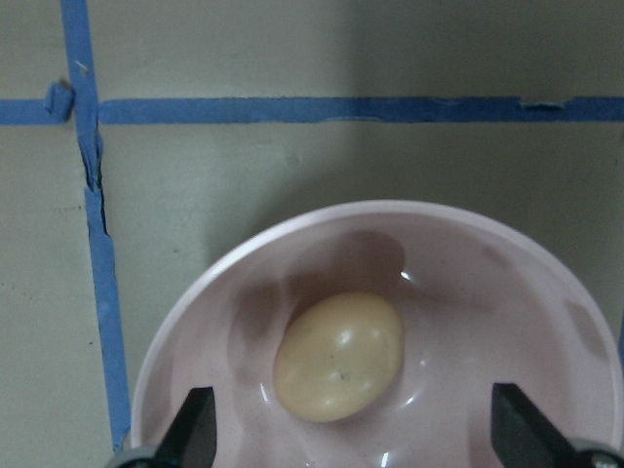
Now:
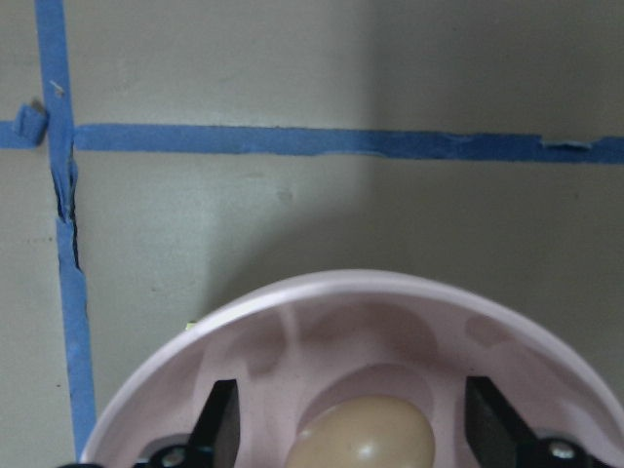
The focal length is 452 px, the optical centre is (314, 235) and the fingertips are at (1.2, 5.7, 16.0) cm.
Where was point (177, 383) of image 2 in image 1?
[199, 332]
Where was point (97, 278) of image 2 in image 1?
[123, 242]
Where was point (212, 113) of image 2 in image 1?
[224, 86]
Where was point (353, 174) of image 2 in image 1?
[353, 138]
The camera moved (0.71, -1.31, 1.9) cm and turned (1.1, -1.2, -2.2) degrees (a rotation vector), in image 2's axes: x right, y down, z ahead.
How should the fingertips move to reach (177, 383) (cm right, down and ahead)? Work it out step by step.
Same point in image 1: (199, 332)
Lens distortion: small
With the camera's turn undone = (199, 332) rotated by (-1.1, 1.2, 2.2) degrees = (205, 336)
Shift in y = 336 - 383 = -47 px
Pixels from centre = 336 - 235 = 101 px
Depth = (focal length * move down - pixels from centre * move ahead) / shift = (452 * (-1.31) - 101 * 1.9) / (-47) = (-592.12 - 191.9) / (-47) = -784.02 / (-47) = 16.7 cm
Right of the camera = (x - centre x) * depth / focal length = (177 - 314) * 16.7 / 452 = -5.1 cm
Down from the camera = (y - centre y) * depth / focal length = (383 - 235) * 16.7 / 452 = 5.5 cm
From the fingertips = (right, down, depth) - fingertips = (-5.1, 5.5, 16.7) - (1.2, 5.7, 16.0) = (-6.3, -0.2, 0.7) cm
Is that point where the fingertips would close? no
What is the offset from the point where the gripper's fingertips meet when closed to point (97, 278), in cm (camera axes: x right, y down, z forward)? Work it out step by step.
Same point in image 1: (123, 242)
Lens distortion: small
With the camera's turn undone = (123, 242) rotated by (-1.1, 1.2, 2.2) degrees = (134, 243)
Shift in x = 134 - 97 = 37 px
Pixels from centre = 134 - 314 = -180 px
Depth = (focal length * move right - pixels from centre * move ahead) / shift = (452 * 0.71 - (-180) * 1.9) / 37 = (320.92 - (-342)) / 37 = 662.92 / 37 = 17.9 cm
Right of the camera = (x - centre x) * depth / focal length = (97 - 314) * 17.9 / 452 = -8.6 cm
Down from the camera = (y - centre y) * depth / focal length = (278 - 235) * 17.9 / 452 = 1.7 cm
From the fingertips = (right, down, depth) - fingertips = (-8.6, 1.7, 17.9) - (1.2, 5.7, 16.0) = (-9.8, -4.0, 1.9) cm
Is that point where the fingertips would close? no
